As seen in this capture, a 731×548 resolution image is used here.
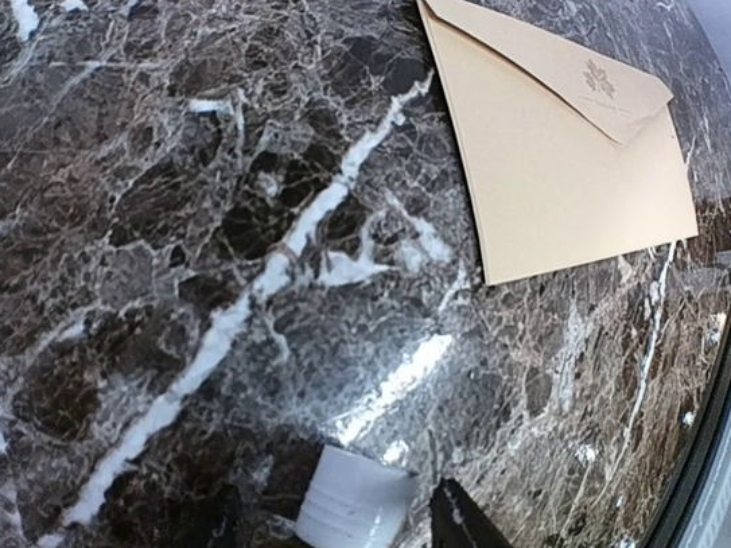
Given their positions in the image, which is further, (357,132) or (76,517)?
(357,132)

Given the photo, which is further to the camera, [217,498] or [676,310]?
[676,310]

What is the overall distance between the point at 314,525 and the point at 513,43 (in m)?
0.183

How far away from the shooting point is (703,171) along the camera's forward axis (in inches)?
11.38

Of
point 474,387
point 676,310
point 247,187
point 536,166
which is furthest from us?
point 676,310

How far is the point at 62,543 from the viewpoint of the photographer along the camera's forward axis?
0.074 m

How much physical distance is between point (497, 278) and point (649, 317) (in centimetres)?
11.7

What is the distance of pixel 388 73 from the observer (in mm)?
136

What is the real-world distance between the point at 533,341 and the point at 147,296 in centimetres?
12.2

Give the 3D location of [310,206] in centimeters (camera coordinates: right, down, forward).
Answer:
(-1.4, -1.7, 11.6)

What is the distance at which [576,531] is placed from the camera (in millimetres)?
155

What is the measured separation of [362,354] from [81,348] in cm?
6.8

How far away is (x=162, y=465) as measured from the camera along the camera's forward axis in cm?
8.9

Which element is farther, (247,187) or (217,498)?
(247,187)

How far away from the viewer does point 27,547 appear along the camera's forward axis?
2.72 inches

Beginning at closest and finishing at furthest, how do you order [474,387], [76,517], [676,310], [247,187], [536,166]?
1. [76,517]
2. [247,187]
3. [474,387]
4. [536,166]
5. [676,310]

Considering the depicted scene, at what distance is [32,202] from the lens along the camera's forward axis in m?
0.081

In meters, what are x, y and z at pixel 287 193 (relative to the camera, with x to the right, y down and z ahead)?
(-0.019, -0.020, 0.113)

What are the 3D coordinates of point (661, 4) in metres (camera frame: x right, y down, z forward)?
(0.300, -0.260, 0.339)

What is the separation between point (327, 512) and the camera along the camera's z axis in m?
0.093

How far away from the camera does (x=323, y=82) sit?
123 mm

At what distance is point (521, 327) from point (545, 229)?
0.038 metres

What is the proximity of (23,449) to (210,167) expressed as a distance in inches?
3.07
